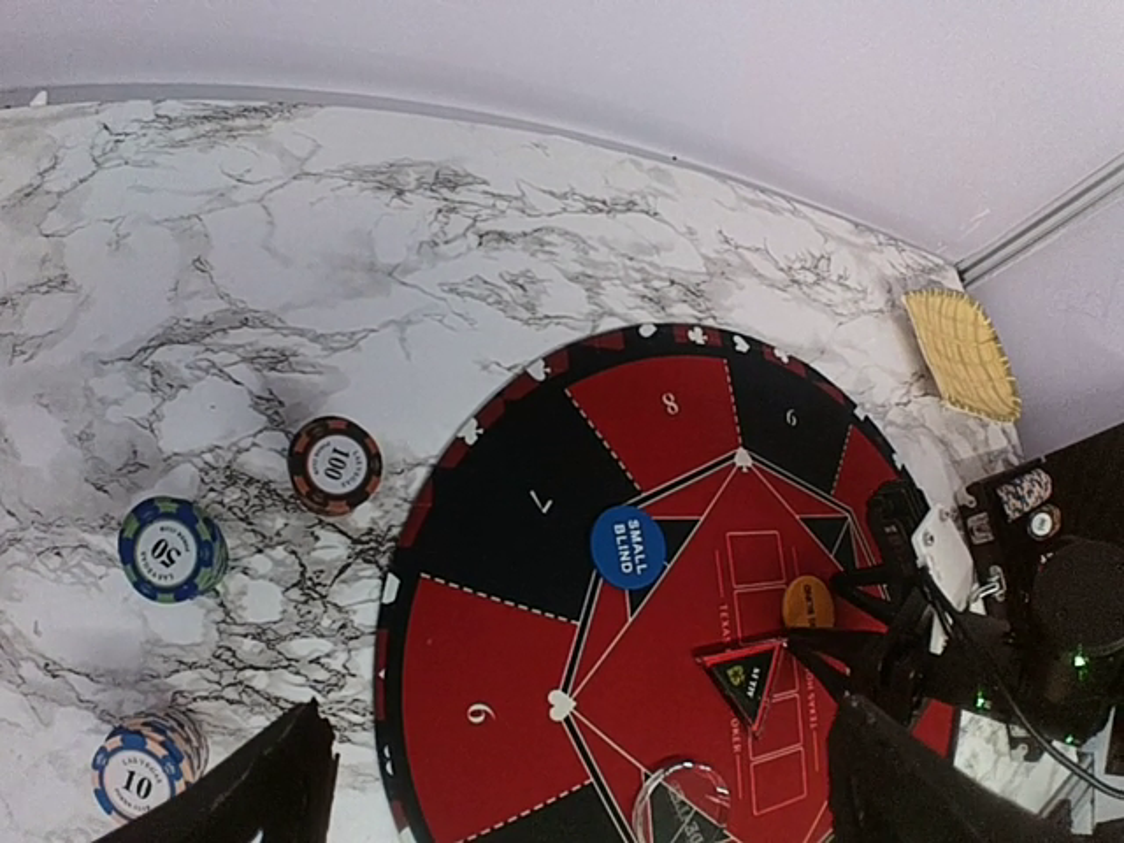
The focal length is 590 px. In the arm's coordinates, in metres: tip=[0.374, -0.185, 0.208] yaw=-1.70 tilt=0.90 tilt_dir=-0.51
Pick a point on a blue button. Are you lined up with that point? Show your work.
Blue button: at (626, 540)
Where the gripper would land if it went straight down: (407, 687)
Gap right in the image ≈ 0.119 m
Gap up in the image ≈ 0.084 m
Image right, in the arm's axes = (cos(yaw), sin(yaw)) = (cos(-1.70), sin(-1.70)) = (-0.129, -0.992)
Image up, in the arm's axes = (-sin(yaw), cos(yaw)) = (0.992, -0.129)
Move = gap right × image right + gap up × image up = 0.119 × (-0.129, -0.992) + 0.084 × (0.992, -0.129) = (0.068, -0.129) m
Target = tip + move = (0.374, -0.185) + (0.068, -0.129) = (0.442, -0.314) m
Length of the move = √(0.068² + (-0.129)²) = 0.146 m
Lined up (within 0.02 m)? 0.146 ≥ 0.02, so no
